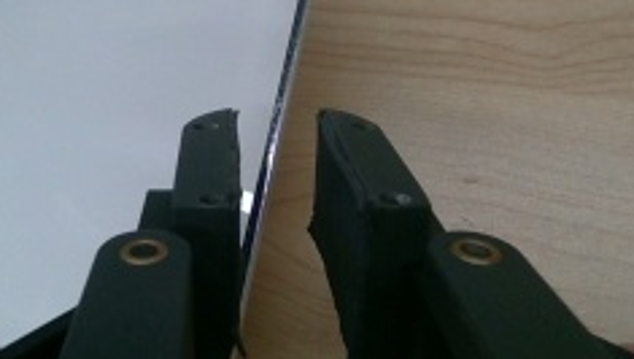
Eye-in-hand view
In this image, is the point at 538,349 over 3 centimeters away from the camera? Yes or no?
Yes
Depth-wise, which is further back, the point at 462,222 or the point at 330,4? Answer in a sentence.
Of the two, the point at 462,222 and the point at 330,4, the farther is the point at 330,4.
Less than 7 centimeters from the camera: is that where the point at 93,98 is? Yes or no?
No
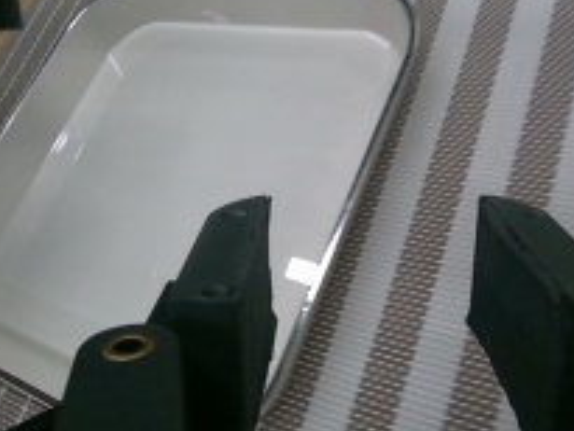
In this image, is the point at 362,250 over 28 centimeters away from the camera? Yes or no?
No
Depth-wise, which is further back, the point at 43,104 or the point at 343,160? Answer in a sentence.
Of the two, the point at 43,104 and the point at 343,160, the farther is the point at 43,104.
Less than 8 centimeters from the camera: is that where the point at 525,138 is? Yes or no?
No
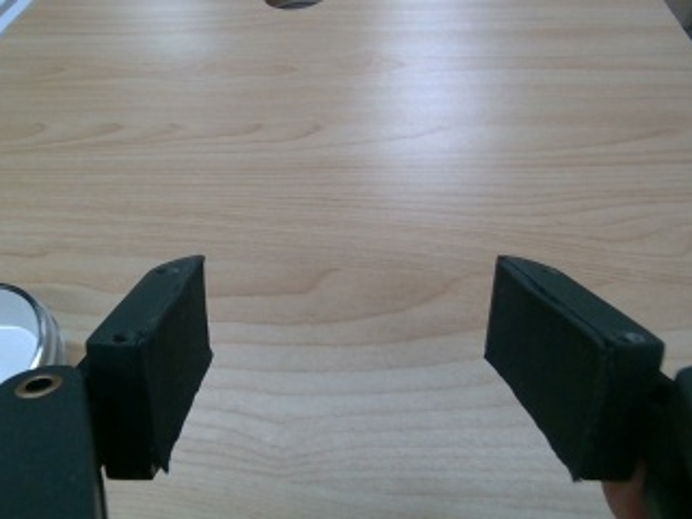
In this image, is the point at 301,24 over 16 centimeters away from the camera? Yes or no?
Yes
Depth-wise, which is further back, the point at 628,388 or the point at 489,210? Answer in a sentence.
Of the two, the point at 628,388 and the point at 489,210, the farther is the point at 489,210.
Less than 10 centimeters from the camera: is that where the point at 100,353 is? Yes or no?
Yes
